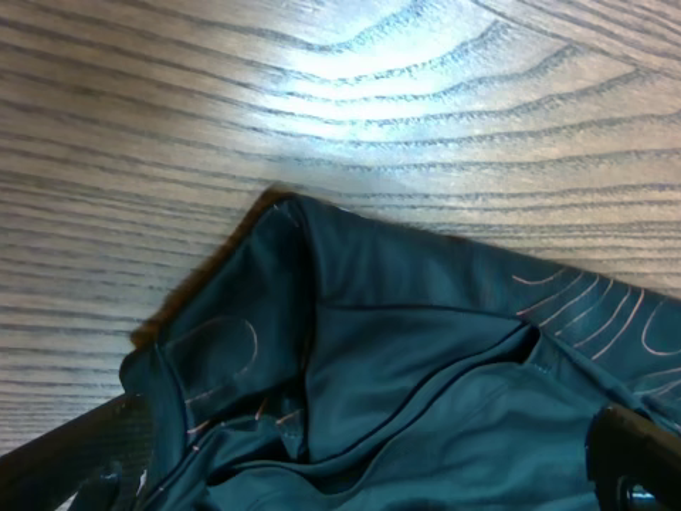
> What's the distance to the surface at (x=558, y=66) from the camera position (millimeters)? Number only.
166
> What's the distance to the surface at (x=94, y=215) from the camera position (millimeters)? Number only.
155
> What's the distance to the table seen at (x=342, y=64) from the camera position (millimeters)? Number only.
153
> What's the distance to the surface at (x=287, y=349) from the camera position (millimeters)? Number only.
178
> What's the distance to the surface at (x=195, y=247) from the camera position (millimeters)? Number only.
164
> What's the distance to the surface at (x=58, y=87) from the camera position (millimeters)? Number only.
141
